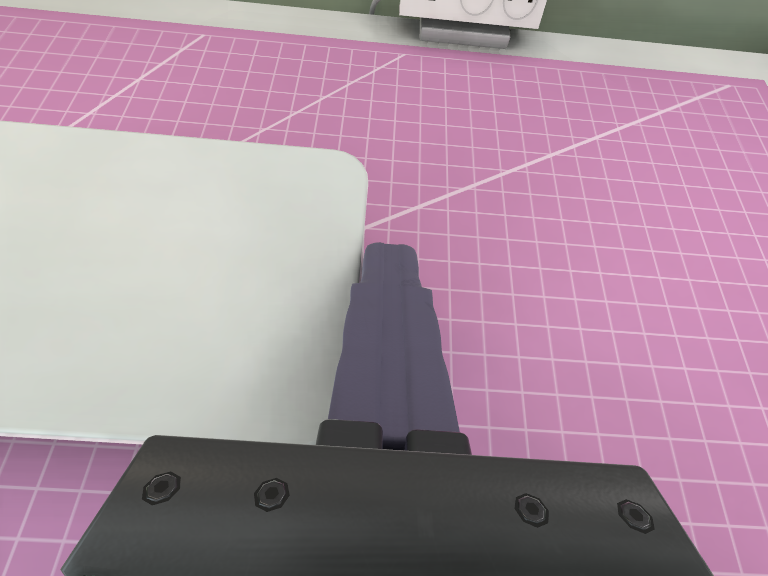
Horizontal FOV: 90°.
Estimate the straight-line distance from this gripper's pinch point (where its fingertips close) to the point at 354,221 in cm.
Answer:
2.4

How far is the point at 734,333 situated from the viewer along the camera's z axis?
30.3cm

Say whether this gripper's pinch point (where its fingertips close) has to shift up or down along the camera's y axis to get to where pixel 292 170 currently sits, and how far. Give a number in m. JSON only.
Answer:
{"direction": "up", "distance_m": 0.044}

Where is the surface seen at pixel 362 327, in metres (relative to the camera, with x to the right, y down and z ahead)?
(-0.006, 0.011, 0.107)

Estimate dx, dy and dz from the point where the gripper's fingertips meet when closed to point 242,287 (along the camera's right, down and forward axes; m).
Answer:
(-0.059, 0.011, -0.013)

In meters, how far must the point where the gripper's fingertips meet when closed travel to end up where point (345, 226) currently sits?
0.025

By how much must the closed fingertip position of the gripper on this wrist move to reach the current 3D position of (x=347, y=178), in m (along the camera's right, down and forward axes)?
(-0.020, -0.040, 0.013)

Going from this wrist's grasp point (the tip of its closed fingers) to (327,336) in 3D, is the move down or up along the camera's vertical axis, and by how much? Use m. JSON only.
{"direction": "down", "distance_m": 0.030}

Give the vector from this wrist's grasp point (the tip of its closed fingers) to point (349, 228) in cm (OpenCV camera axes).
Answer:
(-1.8, -1.5, 0.2)

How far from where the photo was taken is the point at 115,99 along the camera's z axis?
1.194 ft

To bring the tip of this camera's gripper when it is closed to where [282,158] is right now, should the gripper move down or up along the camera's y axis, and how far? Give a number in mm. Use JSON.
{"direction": "up", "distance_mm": 50}

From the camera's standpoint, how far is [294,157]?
0.184m

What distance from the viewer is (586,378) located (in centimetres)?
28.0

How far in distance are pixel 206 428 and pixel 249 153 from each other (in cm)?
12.4

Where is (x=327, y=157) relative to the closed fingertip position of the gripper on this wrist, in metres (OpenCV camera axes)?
(-0.030, -0.051, 0.018)

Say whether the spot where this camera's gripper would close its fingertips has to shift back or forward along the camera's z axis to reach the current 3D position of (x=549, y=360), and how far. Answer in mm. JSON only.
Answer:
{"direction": "forward", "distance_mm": 116}

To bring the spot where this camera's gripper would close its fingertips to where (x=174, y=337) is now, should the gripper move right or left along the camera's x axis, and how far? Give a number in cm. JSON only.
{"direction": "left", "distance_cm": 8.1}

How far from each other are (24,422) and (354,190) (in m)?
0.149

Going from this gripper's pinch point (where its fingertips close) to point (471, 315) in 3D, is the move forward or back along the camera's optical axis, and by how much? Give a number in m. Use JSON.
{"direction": "forward", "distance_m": 0.127}

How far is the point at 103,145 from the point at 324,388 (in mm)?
156
